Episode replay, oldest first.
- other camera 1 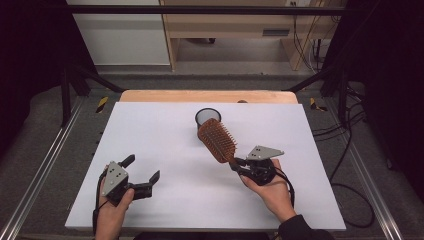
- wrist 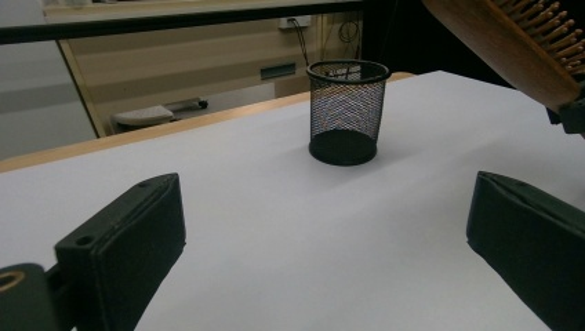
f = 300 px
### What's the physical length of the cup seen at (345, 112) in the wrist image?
roughly 126mm

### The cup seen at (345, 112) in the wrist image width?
roughly 75mm

